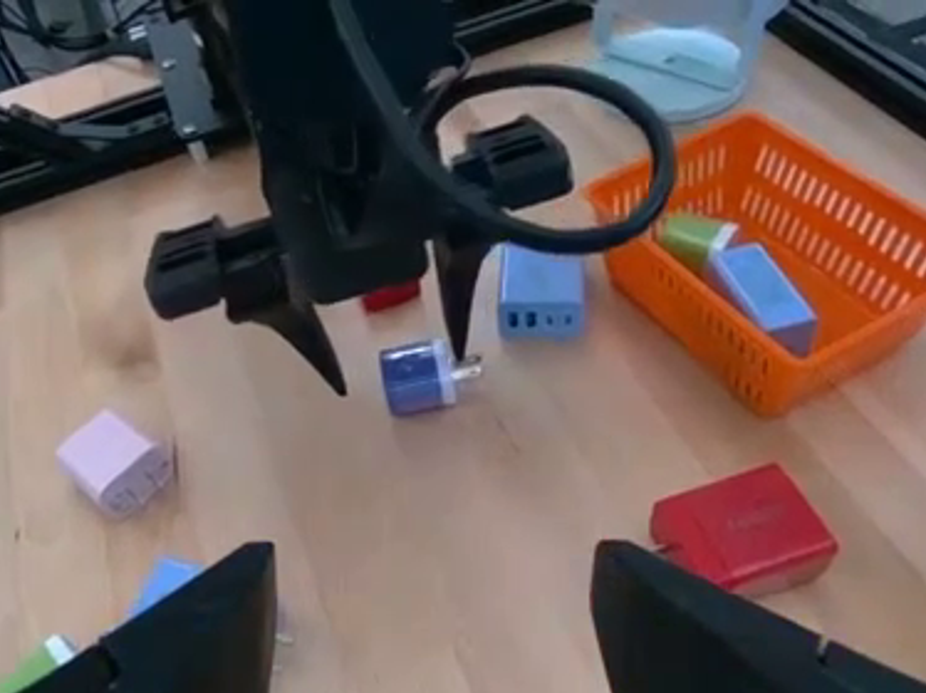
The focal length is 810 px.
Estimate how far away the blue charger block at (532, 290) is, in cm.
41.5
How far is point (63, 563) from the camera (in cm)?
40.0
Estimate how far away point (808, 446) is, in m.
0.371
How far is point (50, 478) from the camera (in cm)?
43.4
